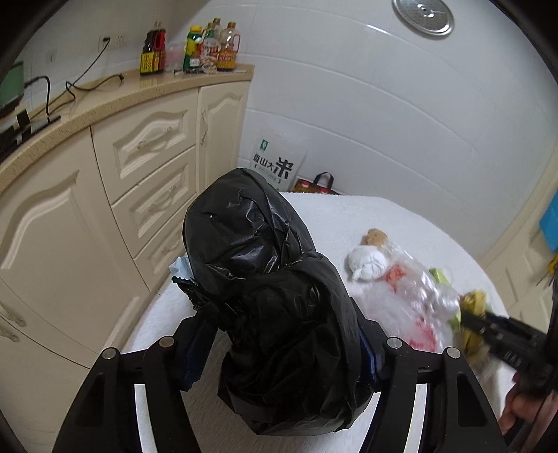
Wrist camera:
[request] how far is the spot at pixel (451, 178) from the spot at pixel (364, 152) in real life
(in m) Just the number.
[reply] 0.354
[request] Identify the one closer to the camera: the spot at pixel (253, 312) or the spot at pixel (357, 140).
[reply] spot at pixel (253, 312)
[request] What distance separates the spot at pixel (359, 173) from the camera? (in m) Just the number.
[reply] 0.770
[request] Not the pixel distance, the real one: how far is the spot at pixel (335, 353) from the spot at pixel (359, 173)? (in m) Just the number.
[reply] 0.820
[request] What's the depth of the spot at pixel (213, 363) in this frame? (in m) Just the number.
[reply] 0.196
